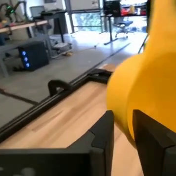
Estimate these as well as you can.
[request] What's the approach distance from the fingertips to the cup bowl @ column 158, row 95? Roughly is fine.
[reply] 0.03 metres.
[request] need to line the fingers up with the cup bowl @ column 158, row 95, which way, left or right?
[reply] Right.
